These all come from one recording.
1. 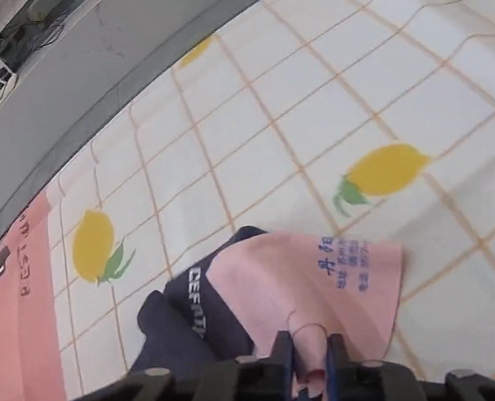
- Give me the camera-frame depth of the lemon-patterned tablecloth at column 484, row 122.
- Approximately 164 mm.
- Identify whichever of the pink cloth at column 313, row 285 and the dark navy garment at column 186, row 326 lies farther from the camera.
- The dark navy garment.
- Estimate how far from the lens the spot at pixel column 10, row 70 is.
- Approximately 1425 mm.
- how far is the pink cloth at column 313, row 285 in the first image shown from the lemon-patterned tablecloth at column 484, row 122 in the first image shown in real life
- Approximately 107 mm.
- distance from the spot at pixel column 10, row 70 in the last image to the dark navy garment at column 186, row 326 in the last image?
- Approximately 1669 mm.
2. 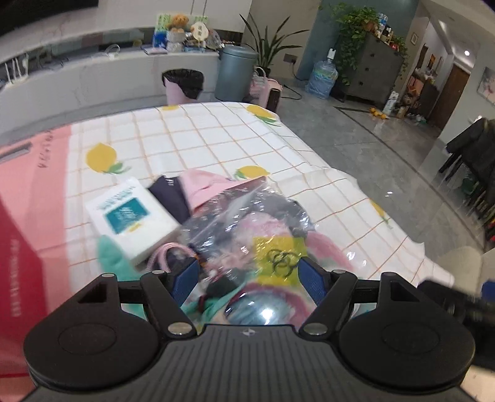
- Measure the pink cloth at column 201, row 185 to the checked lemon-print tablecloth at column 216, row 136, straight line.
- Approximately 158 mm.
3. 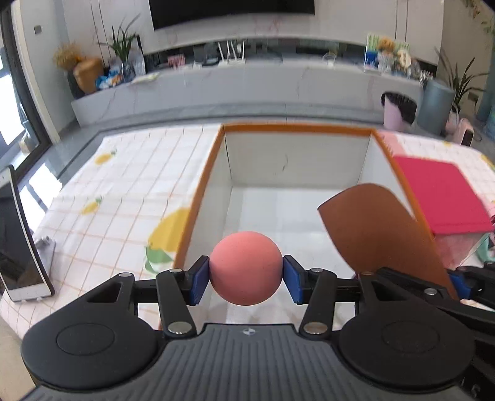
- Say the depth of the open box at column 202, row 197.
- Approximately 225 mm.
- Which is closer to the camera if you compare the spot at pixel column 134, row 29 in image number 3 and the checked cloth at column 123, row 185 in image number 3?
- The checked cloth at column 123, row 185 in image number 3.
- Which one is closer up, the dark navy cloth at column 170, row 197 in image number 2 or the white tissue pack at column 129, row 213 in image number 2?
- The white tissue pack.
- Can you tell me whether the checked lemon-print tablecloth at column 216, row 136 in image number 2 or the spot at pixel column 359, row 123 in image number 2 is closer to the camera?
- The checked lemon-print tablecloth at column 216, row 136 in image number 2.
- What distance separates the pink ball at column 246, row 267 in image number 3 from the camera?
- Approximately 129 mm.
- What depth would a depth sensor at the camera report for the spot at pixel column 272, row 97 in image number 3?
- Approximately 1500 mm.
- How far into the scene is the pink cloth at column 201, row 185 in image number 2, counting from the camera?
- Approximately 229 mm.
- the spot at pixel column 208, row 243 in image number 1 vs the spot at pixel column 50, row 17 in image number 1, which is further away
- The spot at pixel column 50, row 17 in image number 1.
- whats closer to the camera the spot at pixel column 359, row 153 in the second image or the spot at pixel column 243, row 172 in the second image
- The spot at pixel column 243, row 172 in the second image.
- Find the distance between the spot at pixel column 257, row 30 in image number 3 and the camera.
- Approximately 1331 mm.
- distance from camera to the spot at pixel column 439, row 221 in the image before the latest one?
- Approximately 1142 mm.
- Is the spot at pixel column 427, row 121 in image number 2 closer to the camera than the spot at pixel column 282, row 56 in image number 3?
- No.
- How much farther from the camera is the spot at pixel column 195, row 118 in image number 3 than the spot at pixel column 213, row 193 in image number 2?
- 1249 mm.
